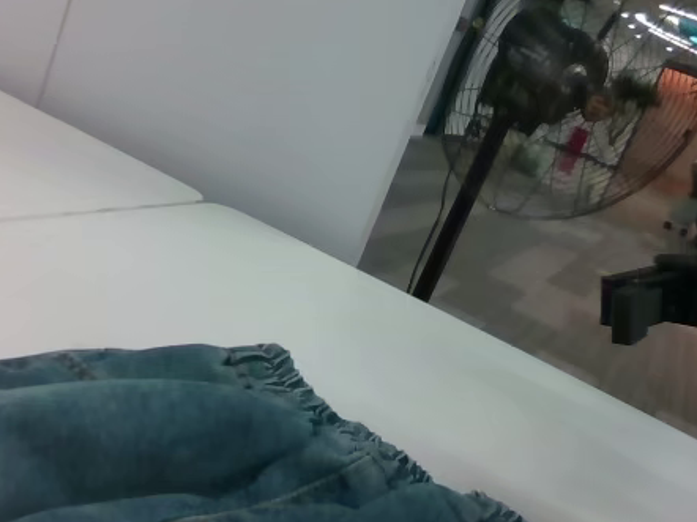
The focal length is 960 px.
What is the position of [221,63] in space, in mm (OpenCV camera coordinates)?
(-130, -202, 976)

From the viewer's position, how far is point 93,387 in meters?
0.38

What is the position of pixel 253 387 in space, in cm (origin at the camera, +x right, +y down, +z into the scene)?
(-4.9, 6.5, 49.7)

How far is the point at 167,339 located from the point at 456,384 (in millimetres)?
220

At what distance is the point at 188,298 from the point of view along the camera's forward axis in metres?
0.65

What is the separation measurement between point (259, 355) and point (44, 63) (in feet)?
2.10

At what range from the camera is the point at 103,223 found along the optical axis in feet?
2.41

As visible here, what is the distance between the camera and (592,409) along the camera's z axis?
751 mm

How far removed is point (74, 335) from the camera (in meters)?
0.54

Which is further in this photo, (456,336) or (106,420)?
(456,336)

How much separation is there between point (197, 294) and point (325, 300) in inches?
4.99

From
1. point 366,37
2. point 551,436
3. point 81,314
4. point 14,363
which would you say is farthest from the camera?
point 366,37

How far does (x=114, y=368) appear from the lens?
0.46 m

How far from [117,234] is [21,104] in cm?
34.9

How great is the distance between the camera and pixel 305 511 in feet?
1.33

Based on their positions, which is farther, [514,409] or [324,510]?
[514,409]

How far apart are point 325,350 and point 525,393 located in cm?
16.7

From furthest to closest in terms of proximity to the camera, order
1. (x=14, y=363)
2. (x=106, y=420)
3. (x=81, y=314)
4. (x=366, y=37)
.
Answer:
(x=366, y=37) > (x=81, y=314) > (x=14, y=363) > (x=106, y=420)

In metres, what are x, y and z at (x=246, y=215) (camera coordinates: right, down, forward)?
(-0.098, -0.044, 0.923)

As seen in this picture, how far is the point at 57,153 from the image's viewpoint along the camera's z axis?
87.2 cm

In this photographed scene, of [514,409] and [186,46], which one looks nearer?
[514,409]

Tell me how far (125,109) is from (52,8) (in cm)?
13.7

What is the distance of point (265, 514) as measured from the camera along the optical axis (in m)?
0.40
